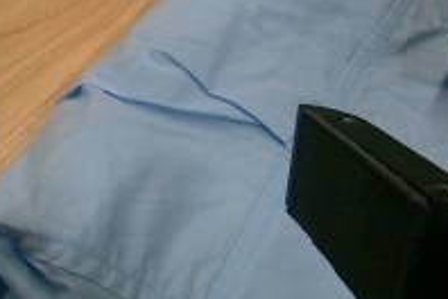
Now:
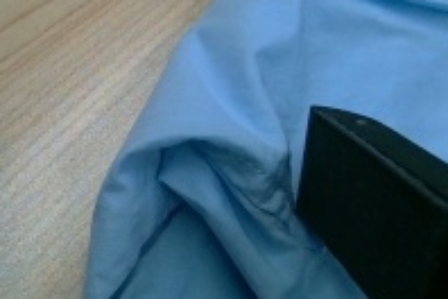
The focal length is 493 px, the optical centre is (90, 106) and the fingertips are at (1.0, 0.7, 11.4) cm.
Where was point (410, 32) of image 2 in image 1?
[186, 134]
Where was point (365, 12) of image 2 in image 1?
[151, 121]
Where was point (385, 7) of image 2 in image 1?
[168, 117]
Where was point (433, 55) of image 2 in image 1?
[203, 151]
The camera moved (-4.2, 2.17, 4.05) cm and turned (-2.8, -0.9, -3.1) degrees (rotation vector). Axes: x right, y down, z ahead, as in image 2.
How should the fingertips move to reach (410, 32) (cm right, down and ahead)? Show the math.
Match in image 1: (186, 134)
Lens distortion: small
With the camera's turn undone = (186, 134) rotated by (2.8, 0.9, 3.1) degrees = (193, 115)
Parallax in x = 193 − 410 = -217 px
Pixels from centre = 193 − 90 = 103 px
Depth = (focal length × move right − pixels from centre × move ahead) ÷ parallax = (493 × (-4.2) − 103 × 4.05) ÷ (-217) = (-2070.6 − 417.15) ÷ (-217) = -2487.75 ÷ (-217) = 11.5 cm
Right of the camera = (x − centre x) × depth ÷ focal length = (410 − 90) × 11.5 ÷ 493 = 7.5 cm
Down from the camera = (y − centre y) × depth ÷ focal length = (32 − 106) × 11.5 ÷ 493 = -1.7 cm
From the fingertips = (right, down, depth) − fingertips = (7.5, -1.7, 11.5) − (1.0, 0.7, 11.4) = (6.5, -2.4, 0.1) cm
Between the fingers? no
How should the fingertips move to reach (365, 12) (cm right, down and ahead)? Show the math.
Match in image 1: (151, 121)
Lens distortion: small
With the camera's turn undone = (151, 121) rotated by (2.8, 0.9, 3.1) degrees = (159, 100)
Parallax in x = 159 − 365 = -206 px
Pixels from centre = 159 − 90 = 69 px
Depth = (focal length × move right − pixels from centre × move ahead) ÷ parallax = (493 × (-4.2) − 69 × 4.05) ÷ (-206) = (-2070.6 − 279.45) ÷ (-206) = -2350.05 ÷ (-206) = 11.4 cm
Right of the camera = (x − centre x) × depth ÷ focal length = (365 − 90) × 11.4 ÷ 493 = 6.4 cm
Down from the camera = (y − centre y) × depth ÷ focal length = (12 − 106) × 11.4 ÷ 493 = -2.2 cm
From the fingertips = (right, down, depth) − fingertips = (6.4, -2.2, 11.4) − (1.0, 0.7, 11.4) = (5.4, -2.9, 0.0) cm
Between the fingers? no
